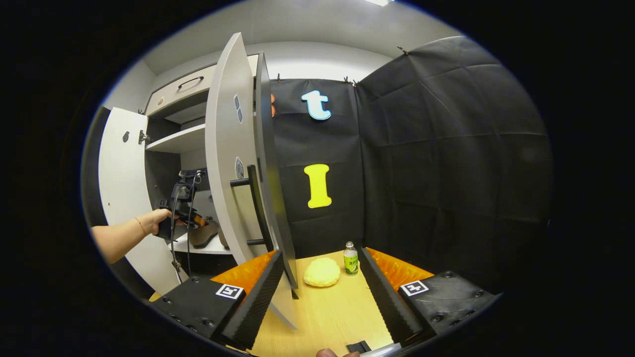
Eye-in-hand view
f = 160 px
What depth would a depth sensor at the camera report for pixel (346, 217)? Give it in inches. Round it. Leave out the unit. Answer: 46
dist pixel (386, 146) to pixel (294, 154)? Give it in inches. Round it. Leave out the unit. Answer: 24
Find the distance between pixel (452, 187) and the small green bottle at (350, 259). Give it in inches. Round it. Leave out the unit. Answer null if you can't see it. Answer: 23
